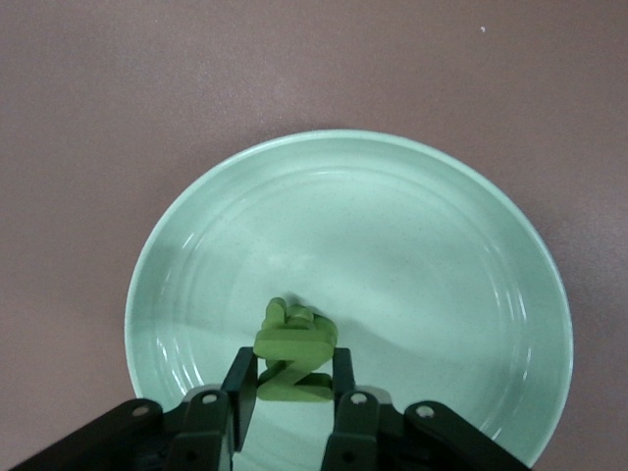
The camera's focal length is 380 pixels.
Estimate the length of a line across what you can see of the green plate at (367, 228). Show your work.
Real span: about 18.4 cm
Edges: (142, 251), (570, 316)
Span in pixels = sqrt((570 - 142)^2 + (316 - 251)^2) = 433 px
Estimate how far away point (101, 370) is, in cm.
21.4
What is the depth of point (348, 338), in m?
0.193
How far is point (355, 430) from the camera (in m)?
0.098
